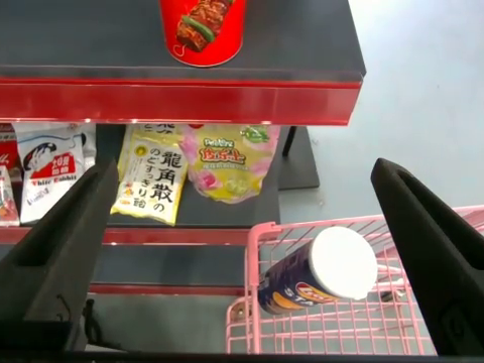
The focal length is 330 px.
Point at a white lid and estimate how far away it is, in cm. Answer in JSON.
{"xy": [343, 261], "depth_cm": 31.3}
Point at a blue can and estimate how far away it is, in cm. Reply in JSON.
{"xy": [327, 272], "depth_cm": 30.8}
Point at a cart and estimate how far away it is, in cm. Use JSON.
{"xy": [374, 326], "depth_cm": 100.4}
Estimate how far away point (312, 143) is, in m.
1.335
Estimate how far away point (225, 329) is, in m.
1.028
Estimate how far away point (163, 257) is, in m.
1.015
